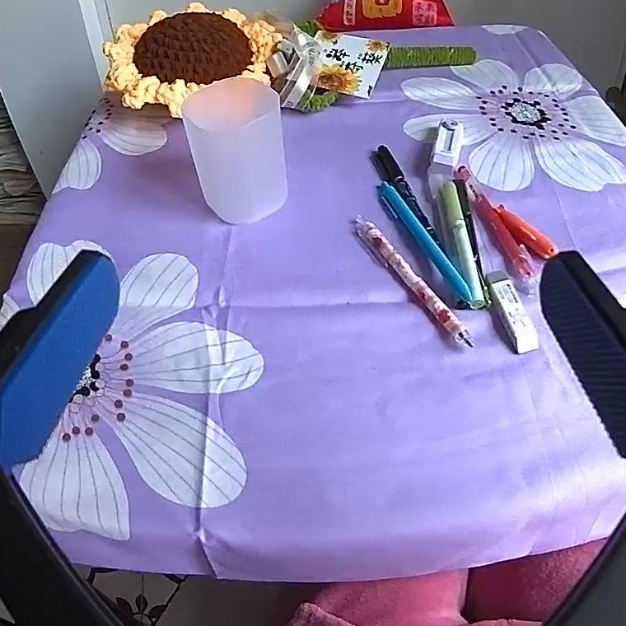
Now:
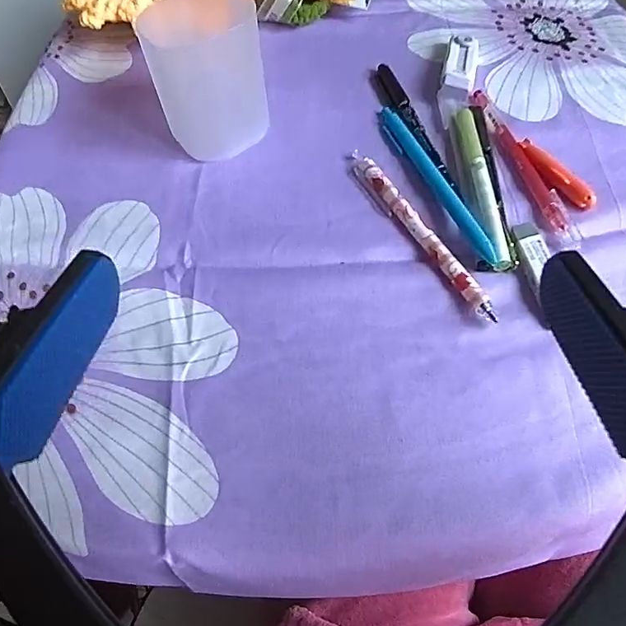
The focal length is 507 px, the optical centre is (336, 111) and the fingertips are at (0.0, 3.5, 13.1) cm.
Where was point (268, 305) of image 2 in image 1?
[289, 336]
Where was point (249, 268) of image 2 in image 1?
[273, 307]
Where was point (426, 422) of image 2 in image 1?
[417, 424]
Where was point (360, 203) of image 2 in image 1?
[363, 257]
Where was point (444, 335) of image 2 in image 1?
[431, 358]
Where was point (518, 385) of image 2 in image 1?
[491, 397]
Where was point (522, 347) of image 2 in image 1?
[494, 367]
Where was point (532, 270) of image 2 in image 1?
[502, 308]
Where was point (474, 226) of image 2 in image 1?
[454, 275]
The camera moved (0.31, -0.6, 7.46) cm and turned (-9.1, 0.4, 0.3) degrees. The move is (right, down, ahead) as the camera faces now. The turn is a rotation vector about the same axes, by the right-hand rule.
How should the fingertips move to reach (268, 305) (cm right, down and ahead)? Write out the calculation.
Match in image 1: (289, 336)
Lens distortion: too large to triangulate
Estimated depth: about 25.2 cm
Right of the camera: about -3.6 cm
Down from the camera: about 10.3 cm
From the fingertips = (right, down, depth) - fingertips = (-3.6, 10.3, 25.2) - (0.0, 3.5, 13.1) = (-3.6, 6.8, 12.1) cm
Between the fingers? no
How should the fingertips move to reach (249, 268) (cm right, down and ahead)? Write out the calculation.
Match in image 1: (273, 307)
Lens distortion: too large to triangulate
Estimated depth: about 26.8 cm
Right of the camera: about -4.8 cm
Down from the camera: about 8.7 cm
From the fingertips = (right, down, depth) - fingertips = (-4.8, 8.7, 26.8) - (0.0, 3.5, 13.1) = (-4.8, 5.2, 13.7) cm
Between the fingers? no
